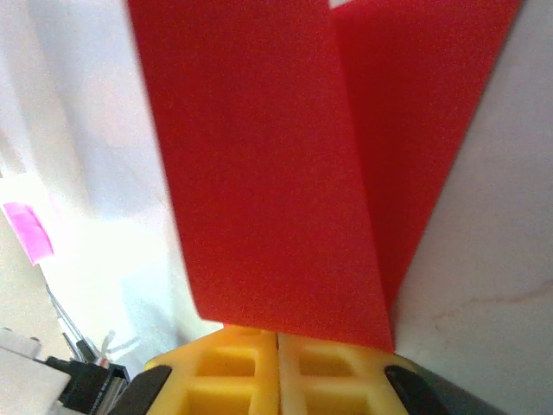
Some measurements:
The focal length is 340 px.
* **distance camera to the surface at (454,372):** 60 millimetres.
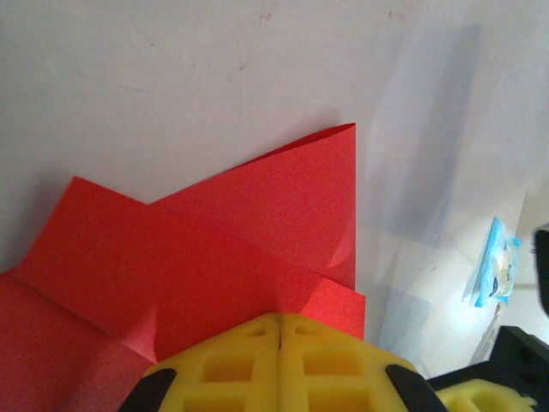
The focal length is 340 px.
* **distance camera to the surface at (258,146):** 76 millimetres.
